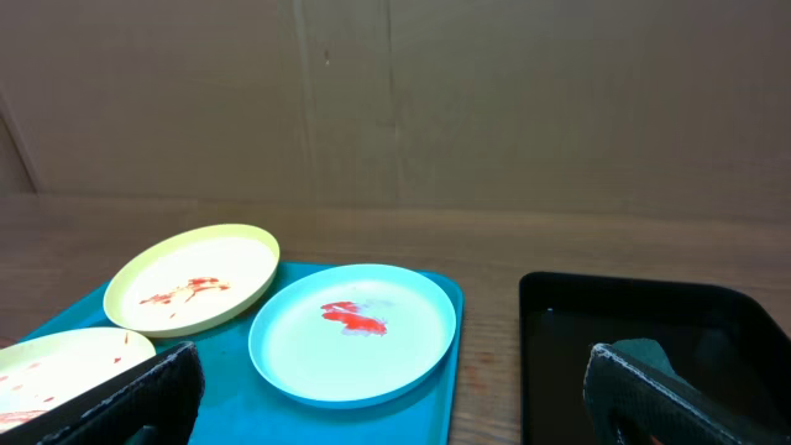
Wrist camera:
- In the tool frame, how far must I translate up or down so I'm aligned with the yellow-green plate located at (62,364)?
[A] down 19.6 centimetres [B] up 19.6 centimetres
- A
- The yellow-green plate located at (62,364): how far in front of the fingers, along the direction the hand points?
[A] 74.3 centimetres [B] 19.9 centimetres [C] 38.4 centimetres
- B
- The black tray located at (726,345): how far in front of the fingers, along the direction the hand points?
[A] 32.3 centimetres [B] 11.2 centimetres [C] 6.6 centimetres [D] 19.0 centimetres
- D
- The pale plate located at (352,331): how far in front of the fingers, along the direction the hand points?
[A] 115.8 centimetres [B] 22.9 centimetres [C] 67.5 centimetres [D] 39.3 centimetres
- B
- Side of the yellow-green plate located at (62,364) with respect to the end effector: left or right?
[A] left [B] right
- A
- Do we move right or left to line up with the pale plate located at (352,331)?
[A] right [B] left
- B
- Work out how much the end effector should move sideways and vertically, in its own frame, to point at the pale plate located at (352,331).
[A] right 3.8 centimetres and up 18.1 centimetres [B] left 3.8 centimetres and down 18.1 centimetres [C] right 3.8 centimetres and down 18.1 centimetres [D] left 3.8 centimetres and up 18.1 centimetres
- B
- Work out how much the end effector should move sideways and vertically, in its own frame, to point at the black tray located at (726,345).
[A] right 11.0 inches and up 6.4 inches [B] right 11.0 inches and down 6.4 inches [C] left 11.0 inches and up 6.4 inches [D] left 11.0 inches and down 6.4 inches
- B
